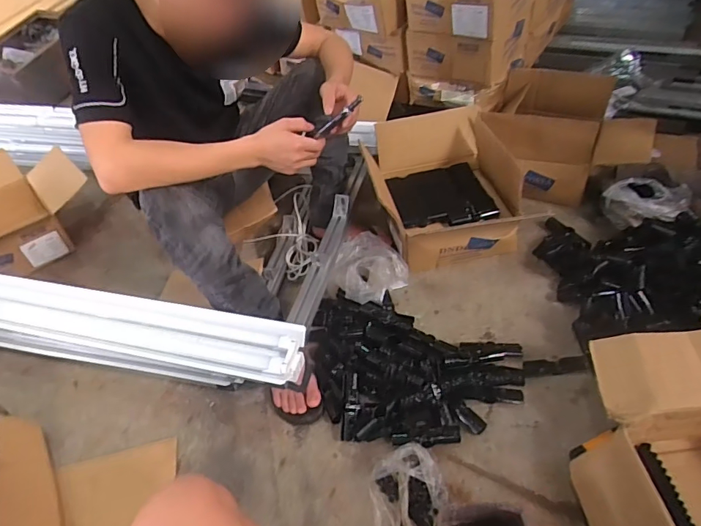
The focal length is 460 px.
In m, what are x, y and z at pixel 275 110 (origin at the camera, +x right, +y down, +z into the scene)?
(-0.190, -0.388, 1.180)

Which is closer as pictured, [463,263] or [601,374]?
[601,374]

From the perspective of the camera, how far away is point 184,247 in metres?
0.858

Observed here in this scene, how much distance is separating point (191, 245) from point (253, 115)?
0.495m

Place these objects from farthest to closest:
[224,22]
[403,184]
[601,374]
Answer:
[403,184] → [224,22] → [601,374]

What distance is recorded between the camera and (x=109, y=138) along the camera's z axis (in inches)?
30.54

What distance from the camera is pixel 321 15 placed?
5.214 feet

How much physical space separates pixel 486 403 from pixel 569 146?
86.7 cm

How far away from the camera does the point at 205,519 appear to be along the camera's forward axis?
0.513 meters

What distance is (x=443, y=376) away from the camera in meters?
0.937

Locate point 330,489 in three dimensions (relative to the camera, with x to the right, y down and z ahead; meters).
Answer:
(-0.036, 0.414, 0.851)

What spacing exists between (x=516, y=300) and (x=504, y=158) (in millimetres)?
366

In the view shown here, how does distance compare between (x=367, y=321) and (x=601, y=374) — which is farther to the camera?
(x=367, y=321)

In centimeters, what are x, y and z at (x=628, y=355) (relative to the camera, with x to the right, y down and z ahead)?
(50.4, 16.8, 84.2)

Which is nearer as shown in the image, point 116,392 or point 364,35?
point 116,392

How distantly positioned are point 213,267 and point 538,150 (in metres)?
1.156

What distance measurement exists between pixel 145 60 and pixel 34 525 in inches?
34.65

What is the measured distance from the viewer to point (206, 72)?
1003 millimetres

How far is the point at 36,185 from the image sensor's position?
4.969 feet

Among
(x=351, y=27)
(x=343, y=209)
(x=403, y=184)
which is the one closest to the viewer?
(x=343, y=209)

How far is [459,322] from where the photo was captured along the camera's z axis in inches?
42.96

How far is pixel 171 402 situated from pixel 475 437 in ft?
2.111

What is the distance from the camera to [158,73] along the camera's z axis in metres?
0.959
